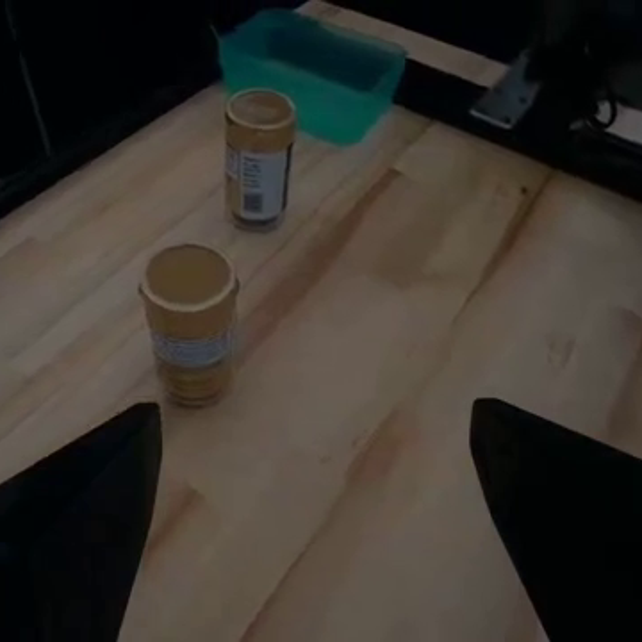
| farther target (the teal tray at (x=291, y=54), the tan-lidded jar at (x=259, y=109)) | teal tray |
